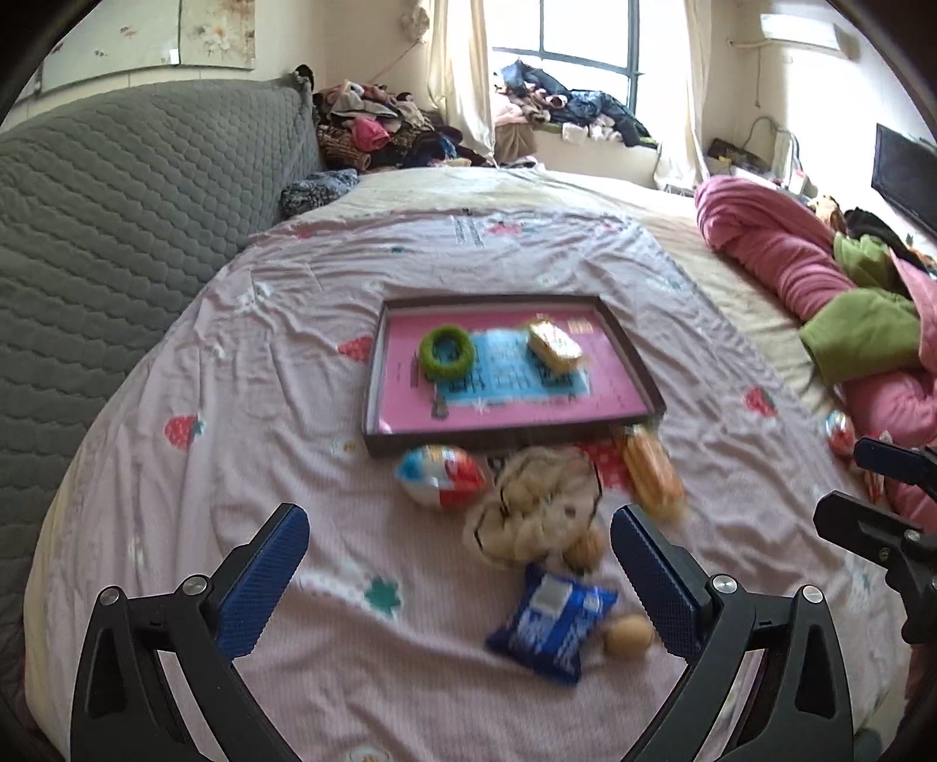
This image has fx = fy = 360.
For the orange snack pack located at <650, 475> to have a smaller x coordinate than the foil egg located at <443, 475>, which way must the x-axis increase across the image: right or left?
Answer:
left
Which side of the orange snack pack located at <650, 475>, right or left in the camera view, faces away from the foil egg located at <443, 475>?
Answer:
right
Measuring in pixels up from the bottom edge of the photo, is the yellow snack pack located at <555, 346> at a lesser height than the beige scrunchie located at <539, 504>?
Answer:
no
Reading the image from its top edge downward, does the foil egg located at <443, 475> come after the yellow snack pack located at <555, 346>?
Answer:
yes
